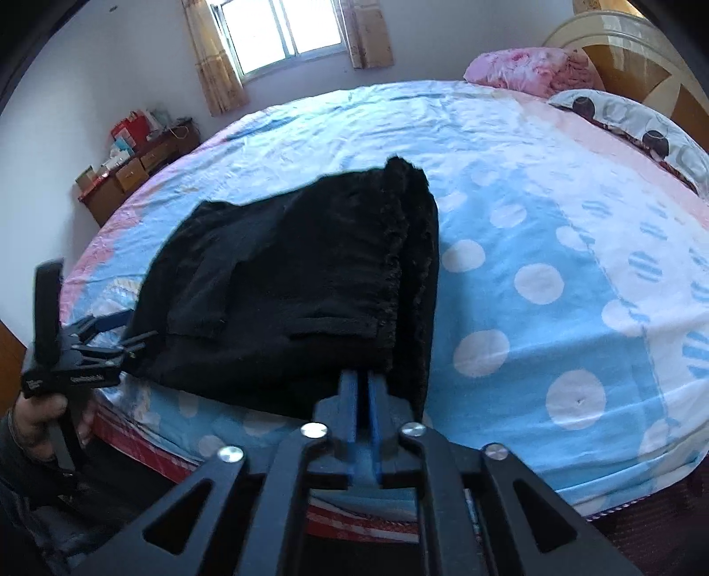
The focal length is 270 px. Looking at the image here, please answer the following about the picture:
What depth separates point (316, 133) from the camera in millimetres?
508

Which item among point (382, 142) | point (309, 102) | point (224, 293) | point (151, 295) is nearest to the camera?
point (224, 293)

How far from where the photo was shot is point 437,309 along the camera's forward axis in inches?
6.41

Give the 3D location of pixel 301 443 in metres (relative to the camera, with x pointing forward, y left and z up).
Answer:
(0.071, 0.016, -0.040)

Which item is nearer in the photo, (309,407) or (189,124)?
(309,407)

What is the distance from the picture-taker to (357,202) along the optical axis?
0.168m

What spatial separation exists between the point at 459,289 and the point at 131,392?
0.982 ft

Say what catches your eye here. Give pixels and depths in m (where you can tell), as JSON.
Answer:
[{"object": "pants", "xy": [288, 288], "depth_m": 0.158}, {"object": "window", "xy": [283, 31]}, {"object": "wooden dresser", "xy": [132, 173]}]

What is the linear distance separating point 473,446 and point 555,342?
6.6 centimetres

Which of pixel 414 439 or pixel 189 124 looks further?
pixel 189 124

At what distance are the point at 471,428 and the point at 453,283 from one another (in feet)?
0.308

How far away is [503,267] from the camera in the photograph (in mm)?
158

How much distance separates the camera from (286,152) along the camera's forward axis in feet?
1.524

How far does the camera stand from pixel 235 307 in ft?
0.539

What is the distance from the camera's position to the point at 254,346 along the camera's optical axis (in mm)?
141

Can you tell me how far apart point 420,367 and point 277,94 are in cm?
258.7

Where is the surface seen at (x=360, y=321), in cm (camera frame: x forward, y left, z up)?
(12.5, -0.2, -0.7)

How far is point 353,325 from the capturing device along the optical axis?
4.87 inches
